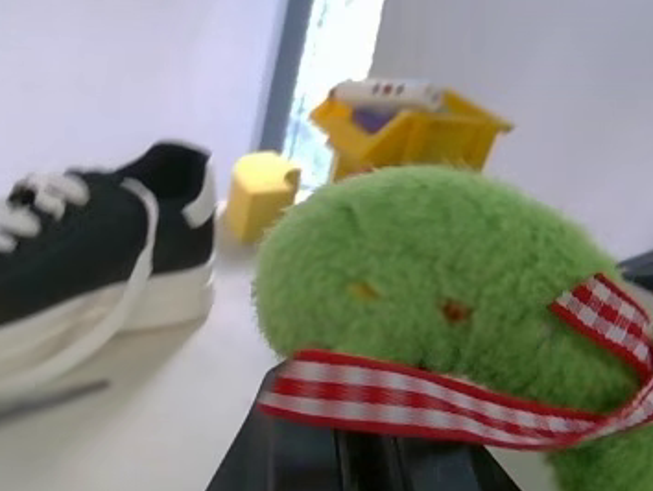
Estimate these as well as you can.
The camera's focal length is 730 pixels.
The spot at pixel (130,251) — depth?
0.392 m
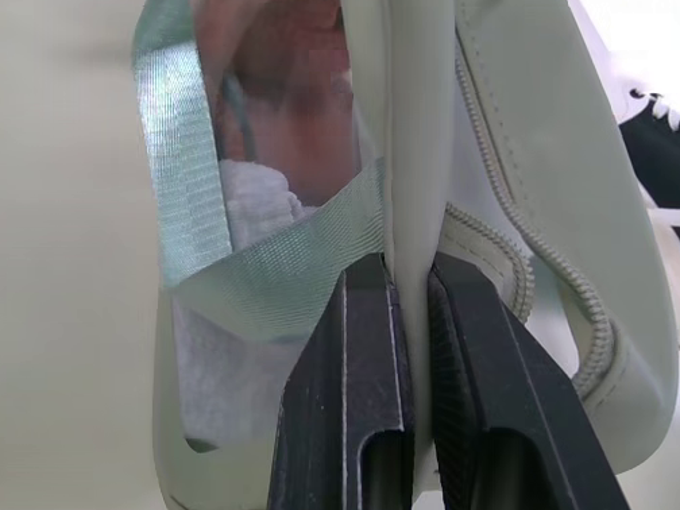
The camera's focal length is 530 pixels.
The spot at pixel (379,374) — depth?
0.062 m
